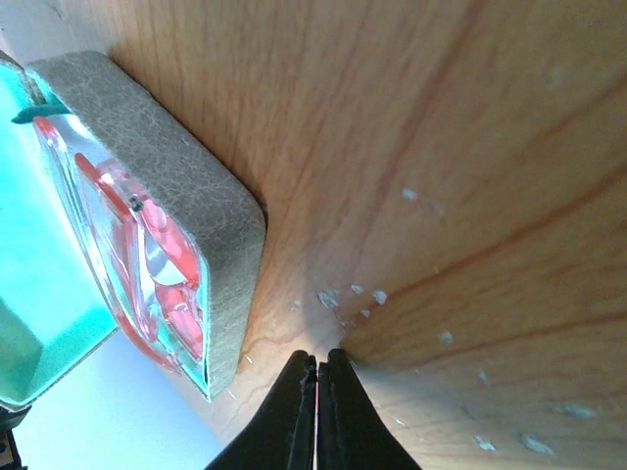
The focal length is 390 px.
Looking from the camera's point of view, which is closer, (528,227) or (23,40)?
(528,227)

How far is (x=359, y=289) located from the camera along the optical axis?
0.072 metres

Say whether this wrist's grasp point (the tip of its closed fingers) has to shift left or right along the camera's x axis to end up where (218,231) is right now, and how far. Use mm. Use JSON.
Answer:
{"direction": "left", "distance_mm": 19}

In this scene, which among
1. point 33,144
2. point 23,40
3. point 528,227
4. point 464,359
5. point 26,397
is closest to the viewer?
point 528,227

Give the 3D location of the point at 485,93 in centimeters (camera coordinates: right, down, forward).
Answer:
(1.7, -1.4, 3.7)

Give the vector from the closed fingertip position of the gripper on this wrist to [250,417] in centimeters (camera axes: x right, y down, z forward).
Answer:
(-4.1, 8.4, 14.6)

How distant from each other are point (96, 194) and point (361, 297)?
0.074m

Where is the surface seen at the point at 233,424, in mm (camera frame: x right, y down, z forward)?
(-67, 162, 323)

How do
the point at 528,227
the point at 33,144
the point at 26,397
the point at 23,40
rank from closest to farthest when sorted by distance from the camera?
1. the point at 528,227
2. the point at 33,144
3. the point at 23,40
4. the point at 26,397

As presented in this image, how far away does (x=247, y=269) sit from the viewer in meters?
0.087

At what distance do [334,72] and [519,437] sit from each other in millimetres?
64

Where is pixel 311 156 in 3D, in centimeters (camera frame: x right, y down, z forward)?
(0.0, -1.2, 6.1)

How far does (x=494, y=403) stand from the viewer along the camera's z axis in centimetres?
6.3

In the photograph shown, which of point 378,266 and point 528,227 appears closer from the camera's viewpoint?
point 528,227

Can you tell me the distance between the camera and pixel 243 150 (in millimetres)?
73

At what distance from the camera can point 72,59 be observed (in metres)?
0.087

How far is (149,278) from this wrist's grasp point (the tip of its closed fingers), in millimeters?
64

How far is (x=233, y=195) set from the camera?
2.98 inches

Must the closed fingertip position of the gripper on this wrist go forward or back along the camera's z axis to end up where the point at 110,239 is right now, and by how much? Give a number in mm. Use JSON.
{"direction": "forward", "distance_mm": 22}

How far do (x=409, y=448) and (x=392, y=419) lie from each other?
0.034 feet

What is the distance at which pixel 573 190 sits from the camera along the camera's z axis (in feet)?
0.119

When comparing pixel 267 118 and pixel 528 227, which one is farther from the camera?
pixel 267 118

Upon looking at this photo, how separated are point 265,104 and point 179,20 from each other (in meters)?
0.022

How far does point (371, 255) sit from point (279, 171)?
0.87 inches

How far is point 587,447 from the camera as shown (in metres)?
0.053

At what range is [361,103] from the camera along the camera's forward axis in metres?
0.048

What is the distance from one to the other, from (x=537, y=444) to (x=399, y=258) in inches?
1.47
